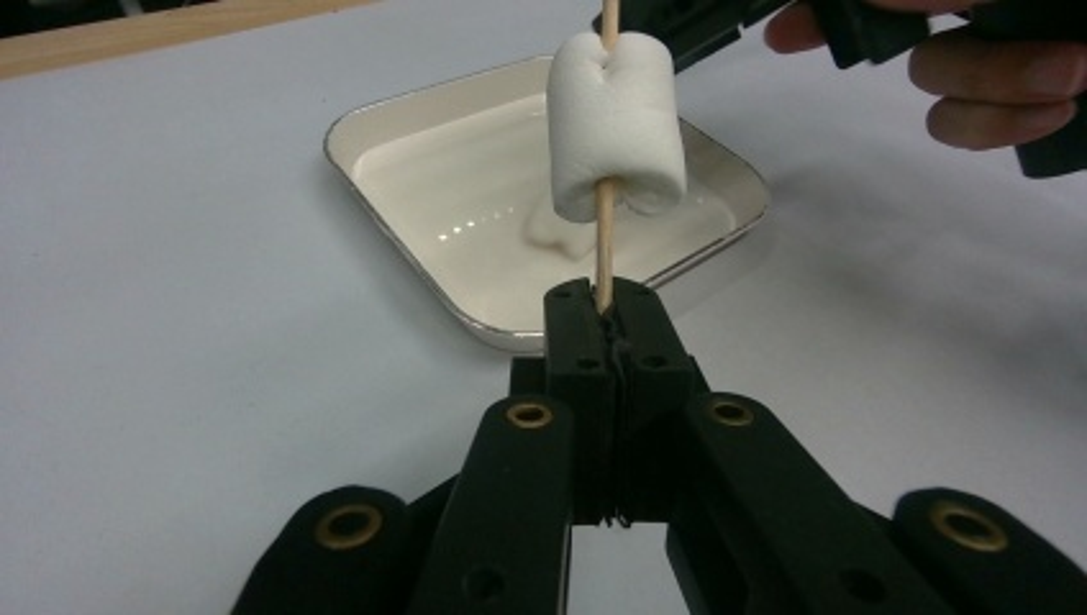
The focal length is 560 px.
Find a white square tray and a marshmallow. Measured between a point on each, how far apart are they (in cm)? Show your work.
White square tray: pixel (439, 155), depth ≈ 26.1 cm
Marshmallow: pixel (614, 124), depth ≈ 11.5 cm
Gap in the image plane ≈ 7.2 cm
Depth gap = 26.1 - 11.5 = 14.6 cm
Distance = √(gap in the image plane² + depth gap²) = √(7.2² + 14.6²) = 16.3 cm
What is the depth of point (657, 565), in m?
0.154
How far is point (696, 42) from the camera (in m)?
0.167
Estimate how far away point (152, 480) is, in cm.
15.8
